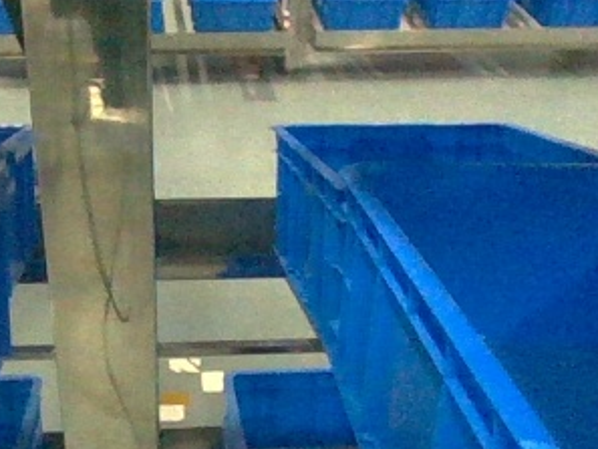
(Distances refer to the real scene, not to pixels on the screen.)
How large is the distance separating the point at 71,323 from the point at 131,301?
2.4cm

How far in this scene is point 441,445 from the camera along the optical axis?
1.301ft

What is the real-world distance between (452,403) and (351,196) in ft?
0.826

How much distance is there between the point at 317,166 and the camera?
783 mm

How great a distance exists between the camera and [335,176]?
0.723 m

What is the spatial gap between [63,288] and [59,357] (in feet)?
0.098

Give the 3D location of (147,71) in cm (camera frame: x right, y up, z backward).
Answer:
(-4.7, 4.8, -25.3)

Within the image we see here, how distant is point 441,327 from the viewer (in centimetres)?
38.9

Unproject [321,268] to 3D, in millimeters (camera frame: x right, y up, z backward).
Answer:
(19, -42, -758)

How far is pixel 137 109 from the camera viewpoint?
258 millimetres

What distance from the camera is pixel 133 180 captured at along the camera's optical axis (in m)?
0.268

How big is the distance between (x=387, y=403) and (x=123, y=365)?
255 millimetres

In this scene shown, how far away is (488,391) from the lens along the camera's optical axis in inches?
13.04

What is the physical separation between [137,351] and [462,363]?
0.149 m

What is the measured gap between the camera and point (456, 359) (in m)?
0.371

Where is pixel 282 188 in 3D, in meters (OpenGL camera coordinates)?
(-0.021, 0.043, -0.996)

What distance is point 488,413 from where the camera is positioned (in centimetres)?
33.8
